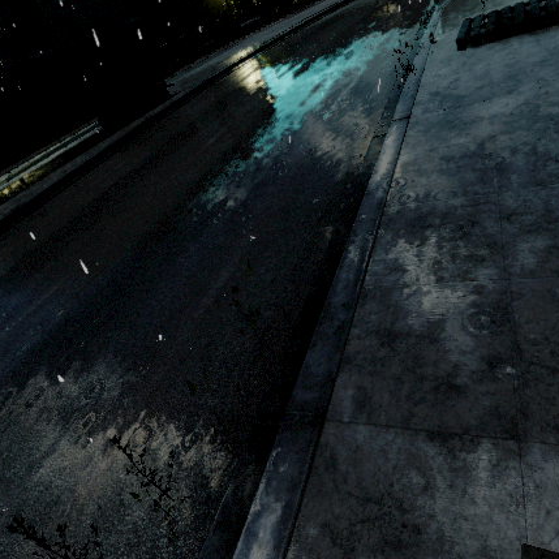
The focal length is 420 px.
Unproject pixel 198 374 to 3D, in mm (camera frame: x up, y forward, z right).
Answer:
(-935, 4472, -809)

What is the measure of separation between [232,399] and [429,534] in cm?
208

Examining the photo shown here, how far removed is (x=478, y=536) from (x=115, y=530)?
2665 millimetres

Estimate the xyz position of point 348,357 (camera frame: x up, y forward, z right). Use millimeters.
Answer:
(-614, 3483, 572)

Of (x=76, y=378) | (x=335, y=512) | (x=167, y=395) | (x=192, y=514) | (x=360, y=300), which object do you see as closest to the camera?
(x=335, y=512)

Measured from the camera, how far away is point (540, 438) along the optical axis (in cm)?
247

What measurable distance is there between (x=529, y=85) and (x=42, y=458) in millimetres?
7872

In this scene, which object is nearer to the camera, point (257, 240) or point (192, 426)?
point (192, 426)

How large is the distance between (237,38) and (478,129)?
34064mm

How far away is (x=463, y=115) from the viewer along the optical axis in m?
5.98

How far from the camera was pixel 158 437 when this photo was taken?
4074 mm

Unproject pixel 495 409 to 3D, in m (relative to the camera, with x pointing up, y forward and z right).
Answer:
(-0.81, 2.69, 1.37)

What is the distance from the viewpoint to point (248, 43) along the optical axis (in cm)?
2670

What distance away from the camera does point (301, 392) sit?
3.39 meters

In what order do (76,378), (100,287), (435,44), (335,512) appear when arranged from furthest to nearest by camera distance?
(435,44)
(100,287)
(76,378)
(335,512)

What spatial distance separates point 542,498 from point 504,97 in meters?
5.74

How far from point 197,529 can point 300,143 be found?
7.10m

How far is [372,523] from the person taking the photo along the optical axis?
255 centimetres

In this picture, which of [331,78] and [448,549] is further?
[331,78]

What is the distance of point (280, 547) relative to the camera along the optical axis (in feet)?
8.68

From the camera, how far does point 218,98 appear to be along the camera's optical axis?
642 inches

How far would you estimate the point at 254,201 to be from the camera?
7.20m

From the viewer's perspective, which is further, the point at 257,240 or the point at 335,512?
the point at 257,240
